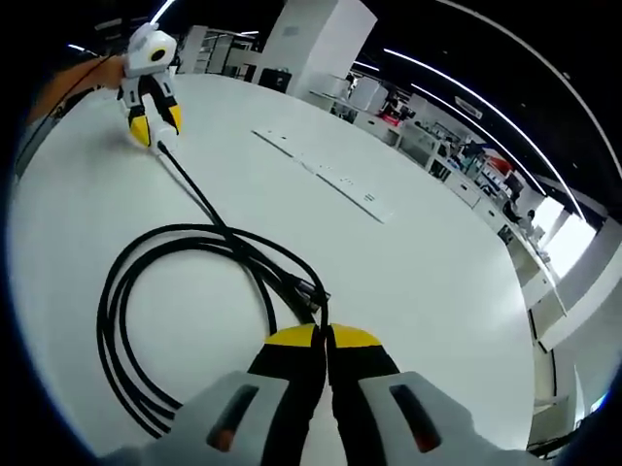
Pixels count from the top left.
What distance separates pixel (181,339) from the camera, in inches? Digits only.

3.6

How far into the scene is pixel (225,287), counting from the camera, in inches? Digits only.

5.1

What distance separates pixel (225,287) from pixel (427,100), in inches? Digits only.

293.5

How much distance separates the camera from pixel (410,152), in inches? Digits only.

67.1

